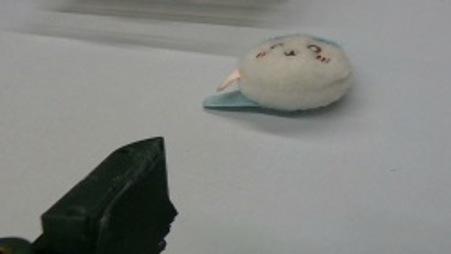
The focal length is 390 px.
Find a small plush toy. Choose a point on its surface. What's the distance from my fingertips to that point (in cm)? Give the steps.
Where the fingertips would meet: at (311, 157), depth ≈ 11.2 cm
Small plush toy: at (291, 76), depth ≈ 20.4 cm
Ahead = object depth - fingertip depth = 20.4 - 11.2 = 9.2 cm
Right of the fingertips ≈ -0.3 cm
Down from the fingertips ≈ -3.7 cm
Straight-line distance = √(ahead² + right² + down²) = √(9.2² + (-0.3)² + (-3.7)²) = 9.9 cm
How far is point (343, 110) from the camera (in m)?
0.226
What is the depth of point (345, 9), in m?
0.312
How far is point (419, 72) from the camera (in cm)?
24.4
